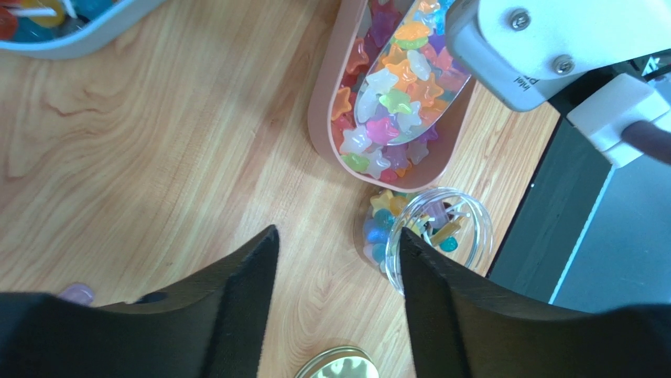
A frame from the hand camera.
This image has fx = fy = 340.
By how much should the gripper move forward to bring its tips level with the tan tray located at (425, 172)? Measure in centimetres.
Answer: around 9.3 centimetres
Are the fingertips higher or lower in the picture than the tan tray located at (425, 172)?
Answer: lower
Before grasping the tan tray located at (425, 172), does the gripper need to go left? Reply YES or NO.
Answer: NO
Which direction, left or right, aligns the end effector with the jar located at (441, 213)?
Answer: right
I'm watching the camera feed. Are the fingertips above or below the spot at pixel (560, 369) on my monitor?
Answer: above
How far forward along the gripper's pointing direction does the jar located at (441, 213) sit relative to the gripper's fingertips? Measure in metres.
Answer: around 0.068 metres
